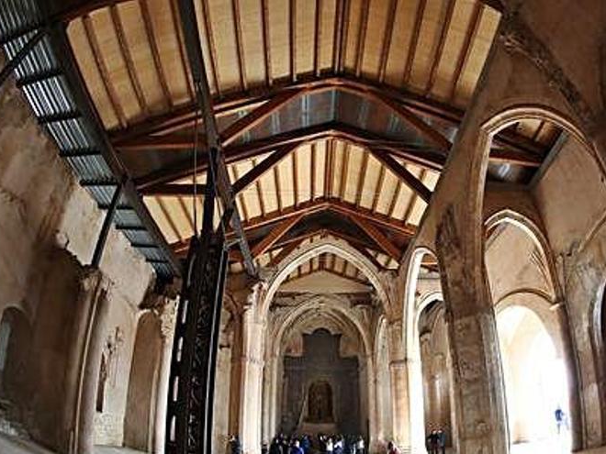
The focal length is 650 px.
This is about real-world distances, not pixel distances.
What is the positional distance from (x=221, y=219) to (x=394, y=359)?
38.0 feet

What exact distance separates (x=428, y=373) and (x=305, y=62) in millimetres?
17104

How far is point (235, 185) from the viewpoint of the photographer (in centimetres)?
1615

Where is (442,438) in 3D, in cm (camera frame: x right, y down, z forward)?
(488, 744, 2247)

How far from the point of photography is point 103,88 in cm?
1233

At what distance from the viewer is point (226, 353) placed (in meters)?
24.3

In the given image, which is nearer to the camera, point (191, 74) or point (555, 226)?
point (191, 74)

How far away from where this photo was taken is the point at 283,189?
19804mm

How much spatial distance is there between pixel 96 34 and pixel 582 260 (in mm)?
10843

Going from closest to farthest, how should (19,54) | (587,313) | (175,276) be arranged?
(19,54), (587,313), (175,276)

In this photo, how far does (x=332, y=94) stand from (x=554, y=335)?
26.6 ft

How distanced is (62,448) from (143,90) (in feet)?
23.3

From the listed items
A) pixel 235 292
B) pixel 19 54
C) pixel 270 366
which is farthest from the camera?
pixel 270 366

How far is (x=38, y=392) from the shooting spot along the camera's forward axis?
41.7 feet

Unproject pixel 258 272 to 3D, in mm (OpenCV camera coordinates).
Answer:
(-1589, 1648, 23327)

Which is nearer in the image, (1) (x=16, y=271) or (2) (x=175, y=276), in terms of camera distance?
(1) (x=16, y=271)

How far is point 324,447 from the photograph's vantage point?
2797cm

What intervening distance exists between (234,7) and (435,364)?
762 inches

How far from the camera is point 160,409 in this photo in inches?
738

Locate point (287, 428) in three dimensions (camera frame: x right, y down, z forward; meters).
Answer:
(-0.73, 9.86, 31.64)

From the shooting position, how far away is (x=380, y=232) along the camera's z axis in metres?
21.5

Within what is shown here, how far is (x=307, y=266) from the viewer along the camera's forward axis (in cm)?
2692

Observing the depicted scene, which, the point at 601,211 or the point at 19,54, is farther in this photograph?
the point at 601,211
